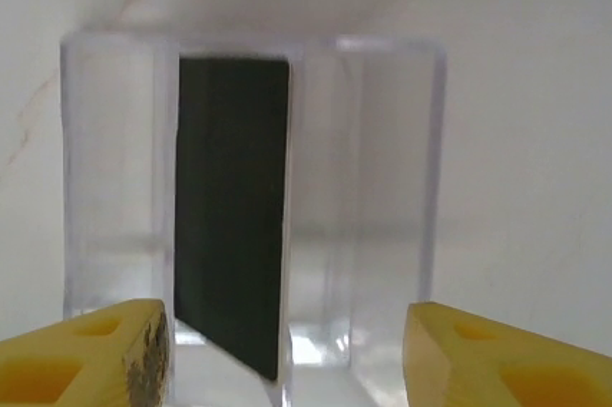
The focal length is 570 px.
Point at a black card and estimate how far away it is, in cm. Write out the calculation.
Pixel: (232, 198)
Edges: (223, 350), (235, 57)
Apparent size = sqrt((235 - 223)^2 + (350 - 57)^2) = 293 px
True size ≈ 8.9 cm
Distance = focal length * true size / apparent size = 570 * 8.9 / 293 = 17.3 cm
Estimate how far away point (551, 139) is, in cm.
19.1
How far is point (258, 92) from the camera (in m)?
0.158
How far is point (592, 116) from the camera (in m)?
0.189
